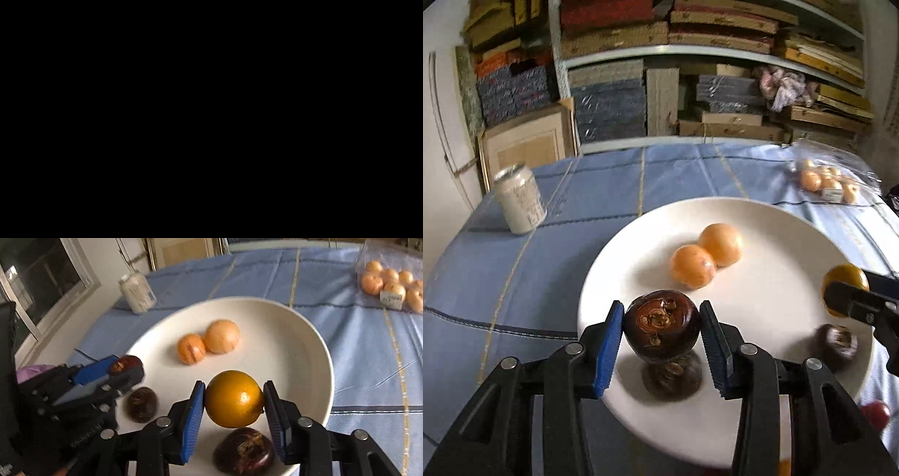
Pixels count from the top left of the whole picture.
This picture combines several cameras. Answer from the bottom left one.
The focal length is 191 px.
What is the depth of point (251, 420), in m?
0.104
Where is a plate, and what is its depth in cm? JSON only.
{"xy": [299, 334], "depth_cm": 20.1}
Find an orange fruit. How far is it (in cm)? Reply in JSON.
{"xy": [235, 403], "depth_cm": 9.9}
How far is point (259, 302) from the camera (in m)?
0.246
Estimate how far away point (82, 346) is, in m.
0.364
